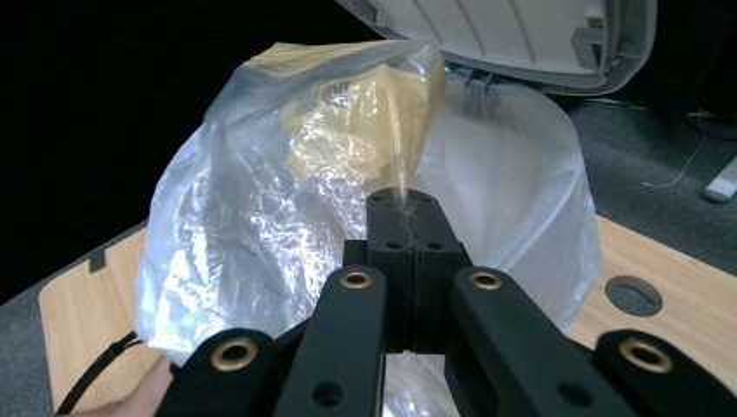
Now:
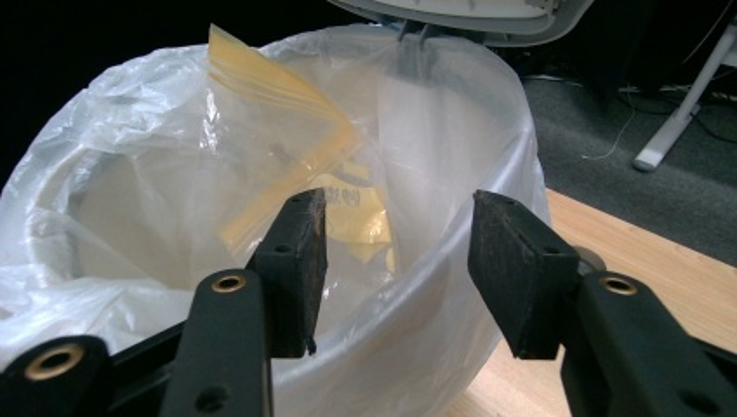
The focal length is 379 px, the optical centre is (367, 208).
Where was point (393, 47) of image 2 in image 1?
[460, 91]
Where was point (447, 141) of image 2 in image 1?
[505, 173]
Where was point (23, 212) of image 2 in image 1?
[170, 220]
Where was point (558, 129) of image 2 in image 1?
[618, 154]
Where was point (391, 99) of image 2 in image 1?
[455, 134]
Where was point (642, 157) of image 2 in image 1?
[713, 186]
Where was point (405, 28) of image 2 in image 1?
[472, 75]
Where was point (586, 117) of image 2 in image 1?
[649, 142]
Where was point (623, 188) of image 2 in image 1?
[690, 219]
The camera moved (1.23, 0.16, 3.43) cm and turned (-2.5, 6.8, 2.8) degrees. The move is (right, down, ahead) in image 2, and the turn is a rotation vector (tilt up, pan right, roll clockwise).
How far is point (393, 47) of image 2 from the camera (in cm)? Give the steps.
In image 1: (460, 91)
Lens distortion: small
With the camera's turn undone = (460, 91) rotated by (2.5, -6.8, -2.8) degrees = (408, 72)
Parallax in y = 72 − 47 = 25 px
Pixels from centre = 72 − 208 = -136 px
Depth = (focal length × move down − pixels from centre × move ahead) ÷ parallax = (379 × 0.16 − (-136) × 3.43) ÷ 25 = (60.64 − (-466.48)) ÷ 25 = 527.12 ÷ 25 = 21.1 cm
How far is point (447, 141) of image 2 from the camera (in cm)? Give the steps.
In image 1: (505, 173)
Lens distortion: small
With the camera's turn undone = (505, 173) rotated by (2.5, -6.8, -2.8) degrees = (454, 152)
Parallax in y = 152 − 141 = 11 px
Pixels from centre = 152 − 208 = -56 px
Depth = (focal length × move down − pixels from centre × move ahead) ÷ parallax = (379 × 0.16 − (-56) × 3.43) ÷ 11 = (60.64 − (-192.08)) ÷ 11 = 252.72 ÷ 11 = 23.0 cm
